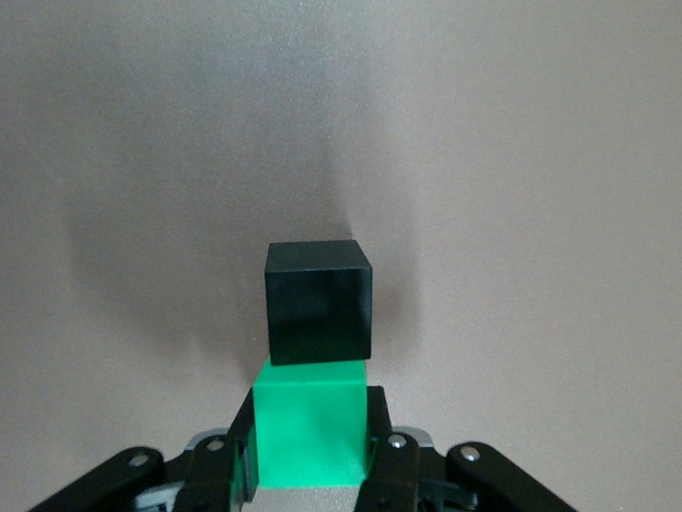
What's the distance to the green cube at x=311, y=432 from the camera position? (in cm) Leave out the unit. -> 12.2
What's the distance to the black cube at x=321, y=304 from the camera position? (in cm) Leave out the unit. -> 12.8
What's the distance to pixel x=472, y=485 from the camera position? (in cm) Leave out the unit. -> 9.9
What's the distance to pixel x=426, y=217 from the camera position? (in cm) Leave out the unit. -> 17.2
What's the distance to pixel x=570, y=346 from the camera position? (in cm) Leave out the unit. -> 18.3
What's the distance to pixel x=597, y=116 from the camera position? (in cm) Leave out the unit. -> 17.7
